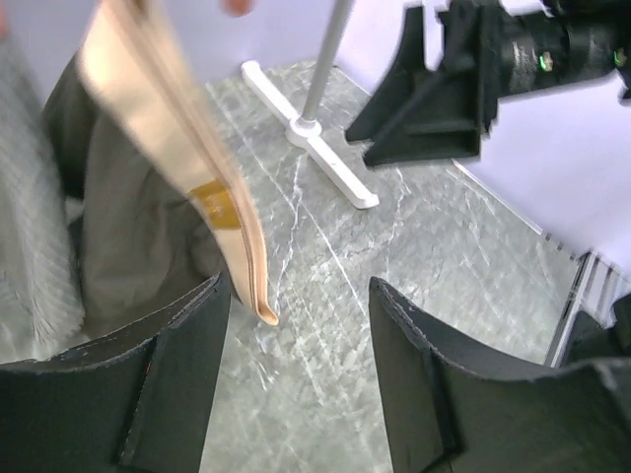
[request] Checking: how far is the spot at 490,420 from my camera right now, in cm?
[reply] roughly 5.2 cm
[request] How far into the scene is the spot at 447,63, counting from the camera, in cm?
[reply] roughly 24.6 cm
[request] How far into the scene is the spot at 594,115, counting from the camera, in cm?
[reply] roughly 67.1 cm
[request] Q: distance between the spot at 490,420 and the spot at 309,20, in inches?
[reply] roughly 34.1 in
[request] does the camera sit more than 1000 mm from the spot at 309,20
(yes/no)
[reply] no
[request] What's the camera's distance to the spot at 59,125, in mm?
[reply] roughly 216 mm
